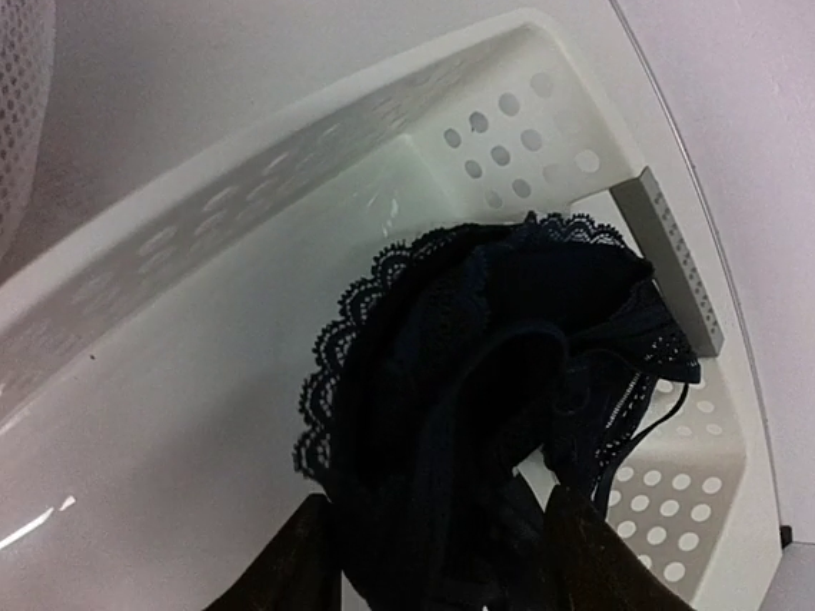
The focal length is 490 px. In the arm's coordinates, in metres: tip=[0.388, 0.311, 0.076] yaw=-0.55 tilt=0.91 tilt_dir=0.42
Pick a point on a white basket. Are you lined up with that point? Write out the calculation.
White basket: pixel (485, 123)
Where the gripper would land if lowered vertically: (445, 514)
Error right in the picture ≈ 0.038 m
Error up in the picture ≈ 0.116 m
Picture right, in the arm's axes = (cos(yaw), sin(yaw)) = (cos(-0.55), sin(-0.55)) = (0.853, -0.523)
Picture up, in the arm's axes = (-sin(yaw), cos(yaw)) = (0.523, 0.853)
Move = error right × picture right + error up × picture up = 0.038 × (0.853, -0.523) + 0.116 × (0.523, 0.853) = (0.093, 0.079) m
Goal = tip + move = (0.388, 0.311) + (0.093, 0.079) = (0.481, 0.390) m
Distance to move = √(0.093² + 0.079²) = 0.122 m
Lined up (within 0.02 m)? 0.122 ≥ 0.02, so no
